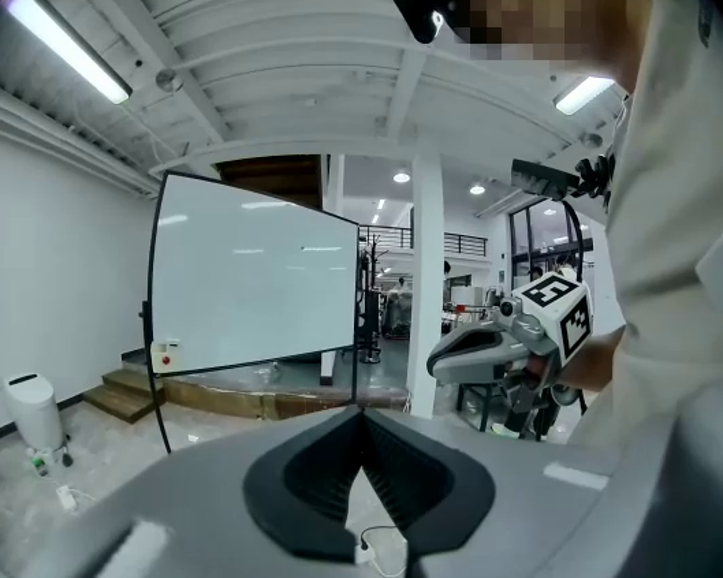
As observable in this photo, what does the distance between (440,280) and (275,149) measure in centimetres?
208.9

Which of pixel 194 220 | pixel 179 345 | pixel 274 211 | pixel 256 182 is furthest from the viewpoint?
pixel 256 182

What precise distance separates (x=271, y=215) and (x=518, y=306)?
3.733 ft

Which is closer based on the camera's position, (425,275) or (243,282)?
(243,282)

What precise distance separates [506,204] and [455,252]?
106.28 inches

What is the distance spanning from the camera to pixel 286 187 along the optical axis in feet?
8.684

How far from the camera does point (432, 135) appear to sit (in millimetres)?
1850

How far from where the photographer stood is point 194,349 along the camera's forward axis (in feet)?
2.440

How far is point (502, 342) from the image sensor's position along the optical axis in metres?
0.193

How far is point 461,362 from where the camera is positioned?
0.615ft

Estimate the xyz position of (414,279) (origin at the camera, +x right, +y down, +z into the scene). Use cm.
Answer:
(49.9, -9.4, 190.7)

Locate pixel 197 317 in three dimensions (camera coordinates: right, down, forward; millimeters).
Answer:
(-728, 115, 766)

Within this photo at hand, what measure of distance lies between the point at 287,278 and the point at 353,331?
61.8 centimetres

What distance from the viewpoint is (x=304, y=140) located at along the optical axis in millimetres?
1761

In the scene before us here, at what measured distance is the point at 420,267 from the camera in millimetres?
1784

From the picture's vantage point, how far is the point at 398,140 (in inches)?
72.45

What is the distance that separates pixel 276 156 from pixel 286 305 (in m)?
2.081

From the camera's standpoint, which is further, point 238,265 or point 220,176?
point 220,176

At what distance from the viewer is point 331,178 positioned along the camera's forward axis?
2059 mm

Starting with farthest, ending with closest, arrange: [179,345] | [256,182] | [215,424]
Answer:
[256,182] → [215,424] → [179,345]

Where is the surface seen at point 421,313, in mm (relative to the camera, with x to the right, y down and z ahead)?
(524, 210, 1745)

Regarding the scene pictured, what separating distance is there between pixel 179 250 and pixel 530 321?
111.8cm

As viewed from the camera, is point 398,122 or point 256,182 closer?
point 398,122
